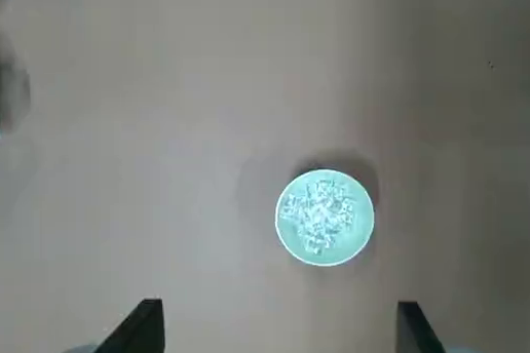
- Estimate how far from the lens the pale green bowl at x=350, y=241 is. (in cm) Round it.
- about 57 cm
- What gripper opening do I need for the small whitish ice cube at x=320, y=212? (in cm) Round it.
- about 9 cm
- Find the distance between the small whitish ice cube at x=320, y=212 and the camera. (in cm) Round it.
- about 57 cm
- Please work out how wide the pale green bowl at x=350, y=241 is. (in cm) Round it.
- about 14 cm
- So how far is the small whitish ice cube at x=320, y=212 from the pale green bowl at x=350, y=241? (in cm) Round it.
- about 6 cm
